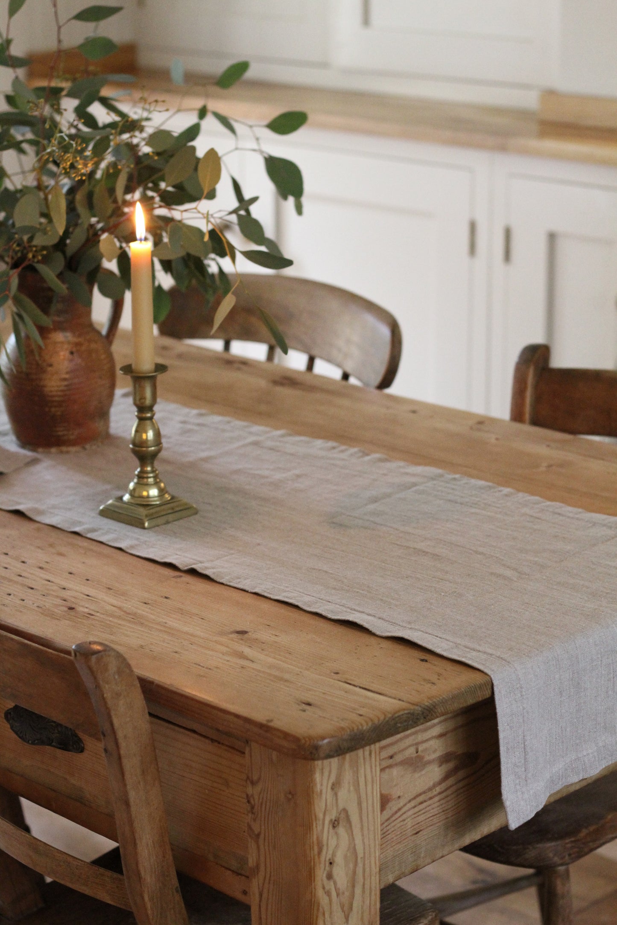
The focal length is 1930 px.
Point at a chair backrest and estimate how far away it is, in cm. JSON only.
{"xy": [299, 324], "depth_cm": 284.3}
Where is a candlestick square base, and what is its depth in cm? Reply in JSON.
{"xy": [147, 511], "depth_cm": 208.8}
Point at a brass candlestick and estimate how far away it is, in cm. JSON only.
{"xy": [147, 477], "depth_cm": 210.3}
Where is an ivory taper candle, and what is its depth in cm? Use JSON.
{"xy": [141, 297], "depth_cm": 201.7}
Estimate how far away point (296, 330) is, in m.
2.844
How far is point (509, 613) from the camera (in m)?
1.844
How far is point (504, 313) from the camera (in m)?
3.709
